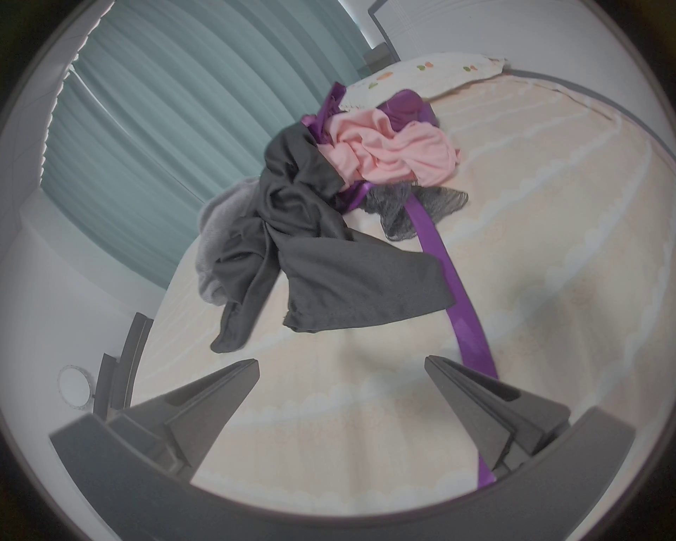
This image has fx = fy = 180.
Where along the depth axis is the spot at pixel x=428, y=136, counting from the camera? Measure in millimeters. Tell me briefly.
Answer:
The camera is 156 mm from the spot at pixel x=428, y=136.
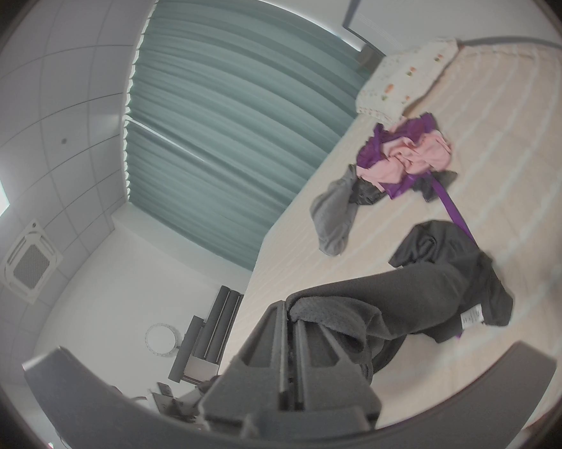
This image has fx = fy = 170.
Where along the depth axis is the spot at pixel x=211, y=292, counting from the camera? Measure in millimeters. Tell me briefly.
Answer:
The camera is 2695 mm from the spot at pixel x=211, y=292.
